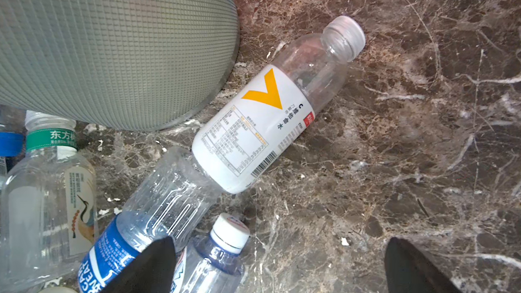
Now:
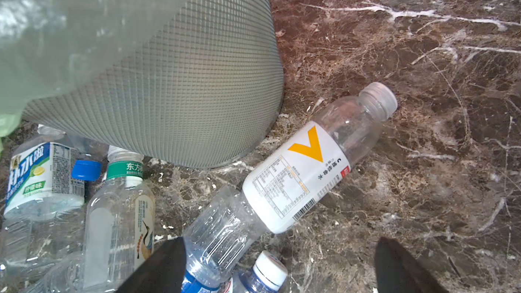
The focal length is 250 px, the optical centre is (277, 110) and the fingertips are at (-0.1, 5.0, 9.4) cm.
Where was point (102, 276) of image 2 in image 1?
[32, 263]
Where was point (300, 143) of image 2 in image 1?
[255, 89]
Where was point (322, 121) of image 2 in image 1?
[284, 67]
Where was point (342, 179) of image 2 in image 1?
[306, 128]
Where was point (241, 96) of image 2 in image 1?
[186, 43]
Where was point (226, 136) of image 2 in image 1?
[171, 92]
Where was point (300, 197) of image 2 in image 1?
[257, 151]
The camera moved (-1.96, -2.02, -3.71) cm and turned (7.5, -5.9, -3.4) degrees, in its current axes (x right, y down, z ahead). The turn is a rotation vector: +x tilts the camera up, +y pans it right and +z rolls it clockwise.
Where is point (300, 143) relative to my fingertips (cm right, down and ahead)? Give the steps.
Same point in image 1: (255, 89)
Lens distortion: small, but non-square pixels can throw off triangulation
Depth ~ 25.3 cm
Right of the camera ~ 2.2 cm
Down from the camera ~ 3.1 cm
Offset = (right, down, depth) - fingertips = (2.2, 3.1, 25.3) - (-0.1, 5.0, 9.4) = (2.3, -1.9, 15.9) cm
Would closing now pinch that exact spot? no
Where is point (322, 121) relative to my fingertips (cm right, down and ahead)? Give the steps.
Same point in image 1: (284, 67)
Lens distortion: small, but non-square pixels can throw off triangulation
Depth ~ 26.4 cm
Right of the camera = (x - centre x) * depth / focal length = (322 - 277) * 26.4 / 250 = 4.8 cm
Down from the camera = (y - centre y) * depth / focal length = (121 - 110) * 26.4 / 250 = 1.2 cm
Offset = (right, down, depth) - fingertips = (4.8, 1.2, 26.4) - (-0.1, 5.0, 9.4) = (4.9, -3.8, 17.0) cm
Would closing now pinch that exact spot? no
